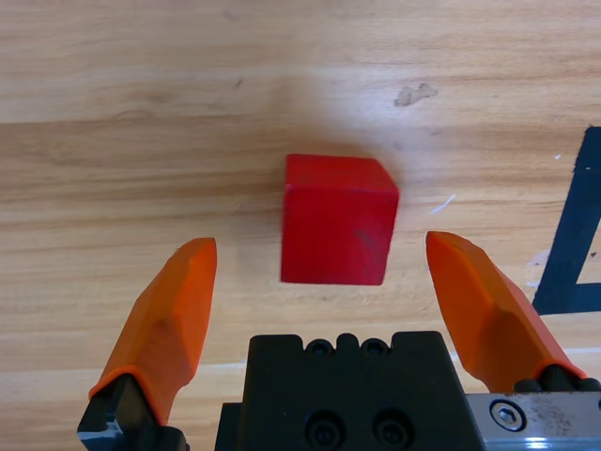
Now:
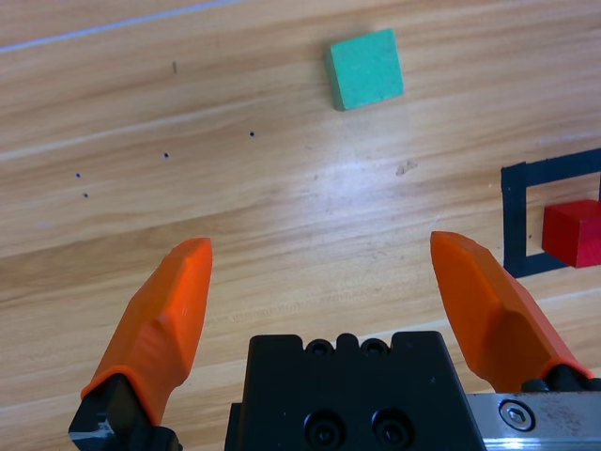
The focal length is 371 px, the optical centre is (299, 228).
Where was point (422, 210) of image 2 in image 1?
[427, 181]
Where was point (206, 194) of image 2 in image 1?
[21, 80]
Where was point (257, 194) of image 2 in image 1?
[125, 96]
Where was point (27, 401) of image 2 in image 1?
out of view
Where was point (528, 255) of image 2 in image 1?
[580, 282]
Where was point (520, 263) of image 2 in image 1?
[564, 293]
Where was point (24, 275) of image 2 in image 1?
out of view
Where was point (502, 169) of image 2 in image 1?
[589, 130]
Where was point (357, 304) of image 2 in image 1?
[291, 317]
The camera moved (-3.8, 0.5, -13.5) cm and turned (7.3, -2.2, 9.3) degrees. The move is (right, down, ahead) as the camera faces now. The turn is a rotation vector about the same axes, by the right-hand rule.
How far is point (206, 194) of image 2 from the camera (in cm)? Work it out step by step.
Match in image 1: (21, 80)
Lens distortion: small
With the camera's turn undone = (21, 80) rotated by (-7.3, 2.2, -9.3) degrees = (36, 178)
Parallax in x = 36 - 206 = -170 px
Pixels from centre = 36 - 299 = -263 px
Depth = (focal length * move right - pixels from centre * move ahead) / parallax = (371 * (-3.8) - (-263) * (-13.5)) / (-170) = (-1409.8 - 3550.5) / (-170) = -4960.3 / (-170) = 29.2 cm
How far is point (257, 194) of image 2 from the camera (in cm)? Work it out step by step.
Match in image 1: (125, 96)
Lens distortion: small
With the camera's turn undone = (125, 96) rotated by (-7.3, 2.2, -9.3) degrees = (133, 176)
Parallax in x = 133 - 257 = -124 px
Pixels from centre = 133 - 299 = -166 px
Depth = (focal length * move right - pixels from centre * move ahead) / parallax = (371 * (-3.8) - (-166) * (-13.5)) / (-124) = (-1409.8 - 2241) / (-124) = -3650.8 / (-124) = 29.4 cm
